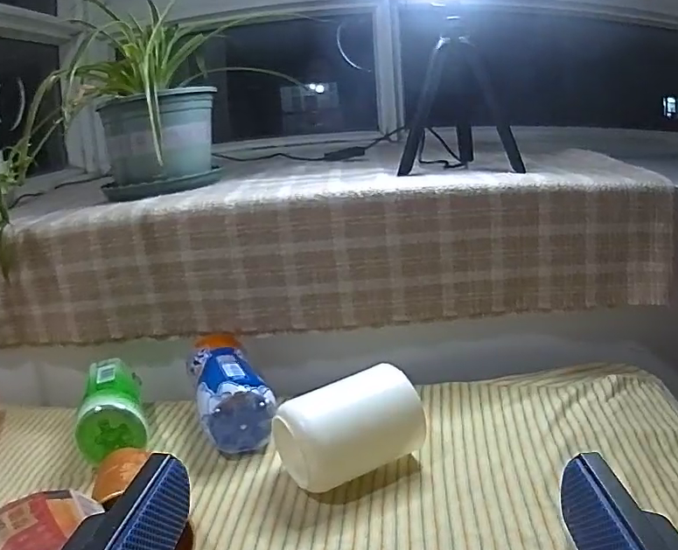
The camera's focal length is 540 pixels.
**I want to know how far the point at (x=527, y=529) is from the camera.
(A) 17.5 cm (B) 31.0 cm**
B

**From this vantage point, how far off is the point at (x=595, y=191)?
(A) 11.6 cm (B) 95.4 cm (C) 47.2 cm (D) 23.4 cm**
C

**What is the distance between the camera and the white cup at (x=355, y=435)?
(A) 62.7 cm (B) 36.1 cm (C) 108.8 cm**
B

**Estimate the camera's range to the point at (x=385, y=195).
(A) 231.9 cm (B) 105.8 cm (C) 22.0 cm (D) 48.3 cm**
D

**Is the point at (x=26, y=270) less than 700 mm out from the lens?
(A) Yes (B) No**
A

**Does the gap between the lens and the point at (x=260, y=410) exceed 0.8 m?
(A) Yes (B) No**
B

